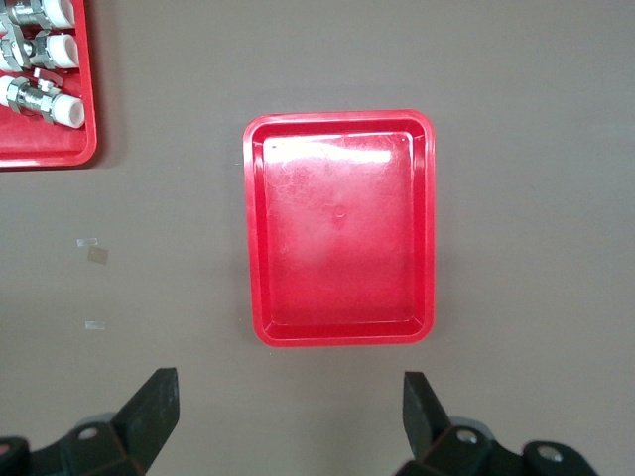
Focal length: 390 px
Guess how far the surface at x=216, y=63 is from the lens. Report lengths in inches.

Relative to the camera, the surface at x=216, y=63 sits at a depth of 21.3 in.

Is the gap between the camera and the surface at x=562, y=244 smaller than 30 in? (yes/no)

Yes.

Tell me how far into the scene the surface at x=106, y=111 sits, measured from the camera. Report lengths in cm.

Relative to the camera, the surface at x=106, y=111 sits at a depth of 55.2 cm.

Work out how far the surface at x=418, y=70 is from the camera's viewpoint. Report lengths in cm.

The distance between the lens and the surface at x=418, y=70 is 53.9 cm.

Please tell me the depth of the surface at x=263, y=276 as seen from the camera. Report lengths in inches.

Along the camera's viewing axis, the surface at x=263, y=276 is 22.1 in out.

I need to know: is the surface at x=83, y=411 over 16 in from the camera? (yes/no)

Yes.

